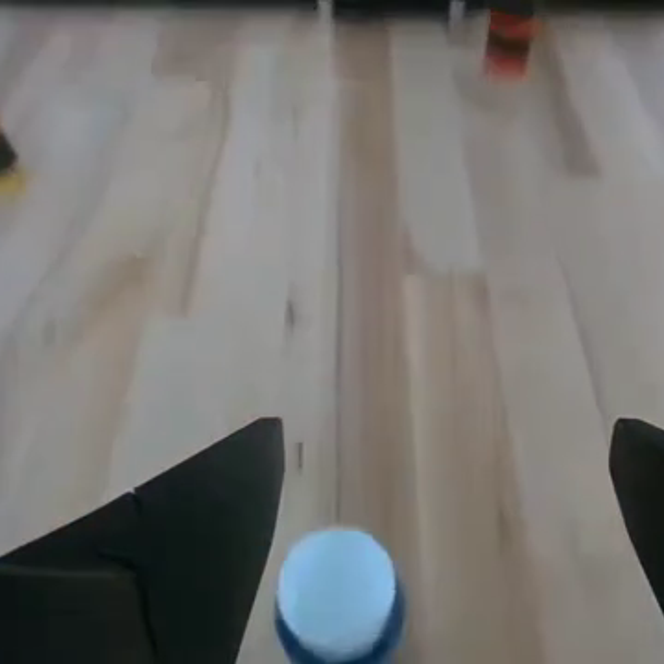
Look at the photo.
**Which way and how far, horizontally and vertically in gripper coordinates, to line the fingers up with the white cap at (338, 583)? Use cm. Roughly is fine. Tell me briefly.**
Shift 3 centimeters to the left and 4 centimeters down.

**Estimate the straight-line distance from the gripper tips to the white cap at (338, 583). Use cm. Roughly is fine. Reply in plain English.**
Straight-line range from the fingertips to the white cap at (338, 583): 5 centimeters.

